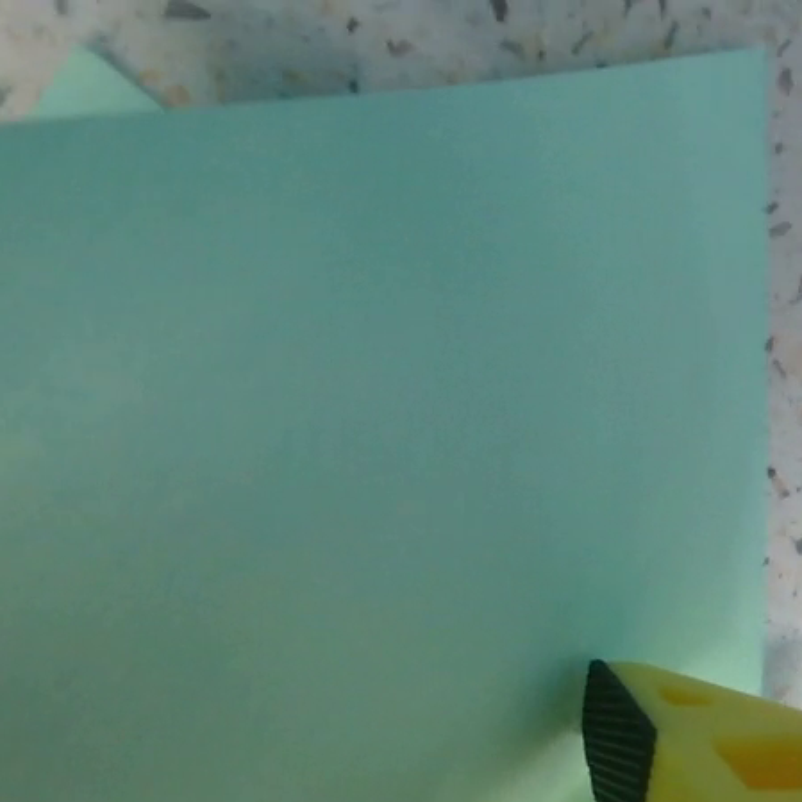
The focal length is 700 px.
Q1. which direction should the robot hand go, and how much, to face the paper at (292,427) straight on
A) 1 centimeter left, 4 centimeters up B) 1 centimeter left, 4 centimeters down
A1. A

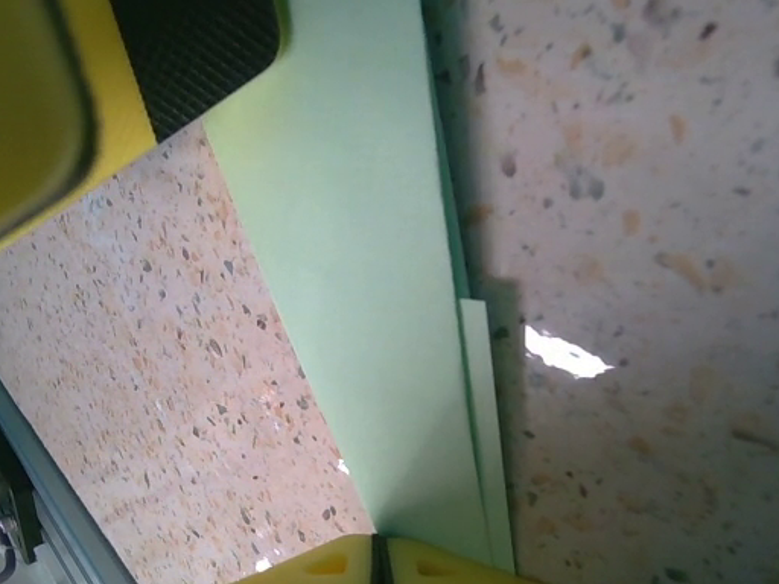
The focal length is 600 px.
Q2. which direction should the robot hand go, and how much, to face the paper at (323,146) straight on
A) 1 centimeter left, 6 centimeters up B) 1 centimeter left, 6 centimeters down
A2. A

